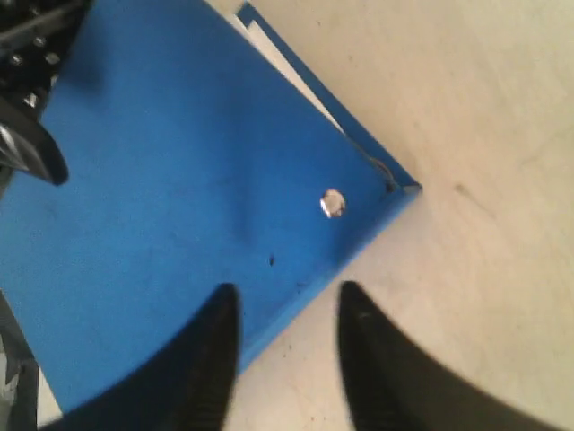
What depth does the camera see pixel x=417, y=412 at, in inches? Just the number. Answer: 2.5
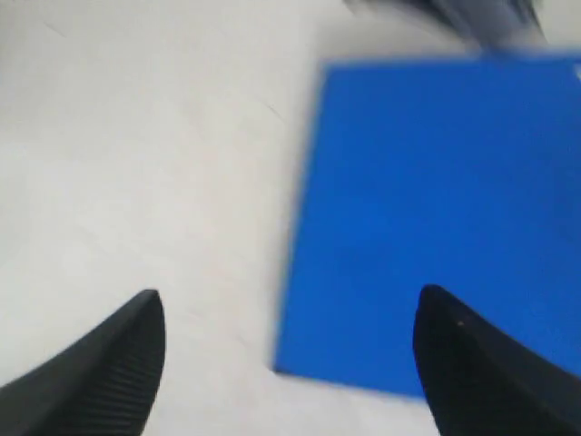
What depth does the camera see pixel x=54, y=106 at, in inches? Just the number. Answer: 12.8
